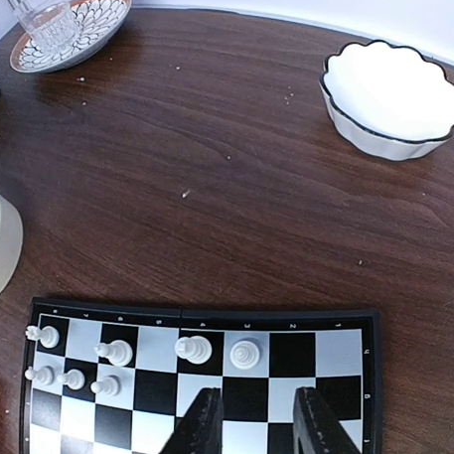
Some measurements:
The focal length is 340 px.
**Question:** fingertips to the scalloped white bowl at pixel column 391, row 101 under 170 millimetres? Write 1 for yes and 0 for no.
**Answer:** 0

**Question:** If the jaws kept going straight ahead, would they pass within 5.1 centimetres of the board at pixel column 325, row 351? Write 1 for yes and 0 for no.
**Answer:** 0

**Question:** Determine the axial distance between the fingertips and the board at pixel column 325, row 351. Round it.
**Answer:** 10 centimetres

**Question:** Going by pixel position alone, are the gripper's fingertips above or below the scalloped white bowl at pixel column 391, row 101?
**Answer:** below

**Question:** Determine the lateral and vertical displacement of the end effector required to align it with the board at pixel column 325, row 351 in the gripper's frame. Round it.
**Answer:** 5 centimetres to the right / 8 centimetres down

